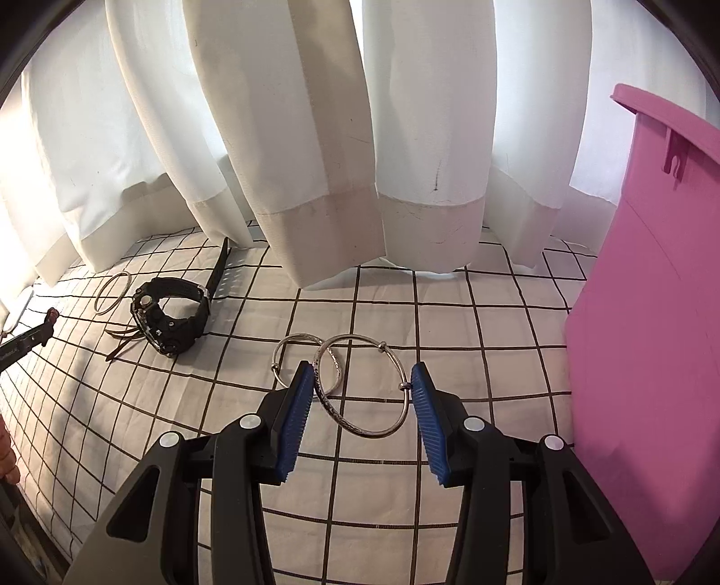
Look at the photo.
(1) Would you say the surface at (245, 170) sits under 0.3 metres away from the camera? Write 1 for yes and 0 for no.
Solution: 1
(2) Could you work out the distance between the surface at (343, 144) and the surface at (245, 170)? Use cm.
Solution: The actual distance between the surface at (343, 144) and the surface at (245, 170) is close to 6.6 centimetres.
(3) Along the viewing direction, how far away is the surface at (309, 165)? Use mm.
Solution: The distance from the camera to the surface at (309, 165) is 161 millimetres.
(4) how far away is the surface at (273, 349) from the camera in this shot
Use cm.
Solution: The surface at (273, 349) is at a depth of 19.3 centimetres.
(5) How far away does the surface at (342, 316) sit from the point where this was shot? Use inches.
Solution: In camera coordinates, the surface at (342, 316) has a depth of 8.2 inches.
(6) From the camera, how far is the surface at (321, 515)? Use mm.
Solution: Looking through the camera, the surface at (321, 515) is about 121 millimetres away.
